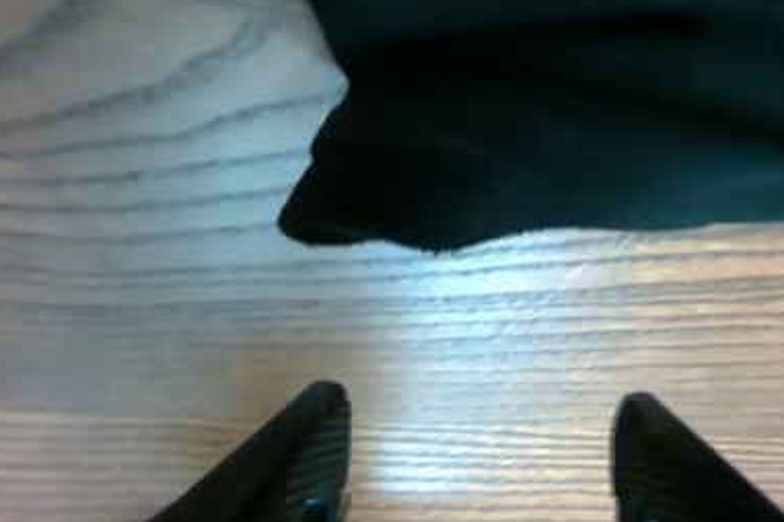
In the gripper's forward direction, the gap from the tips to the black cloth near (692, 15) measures 0.064 m.
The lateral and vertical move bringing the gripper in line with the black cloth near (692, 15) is 0.042 m right and 0.043 m up.
